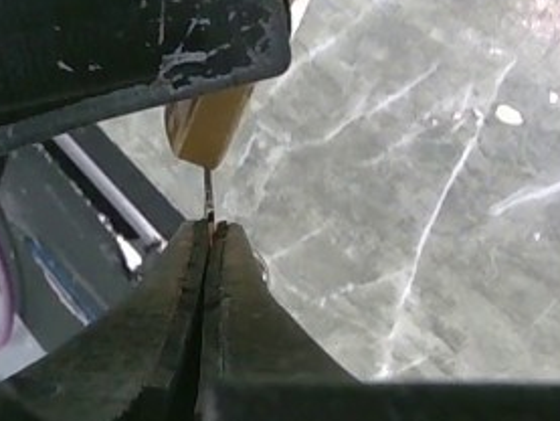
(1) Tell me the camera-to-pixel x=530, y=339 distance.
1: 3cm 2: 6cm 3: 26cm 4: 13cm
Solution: 3
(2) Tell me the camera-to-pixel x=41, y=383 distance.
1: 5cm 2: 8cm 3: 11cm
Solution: 2
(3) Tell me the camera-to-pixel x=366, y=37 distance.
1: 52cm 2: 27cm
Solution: 2
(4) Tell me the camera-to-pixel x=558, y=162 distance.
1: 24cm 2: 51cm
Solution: 1
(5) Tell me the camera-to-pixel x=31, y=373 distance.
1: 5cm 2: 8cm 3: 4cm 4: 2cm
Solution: 2
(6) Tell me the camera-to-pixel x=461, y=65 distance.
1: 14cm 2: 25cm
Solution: 2
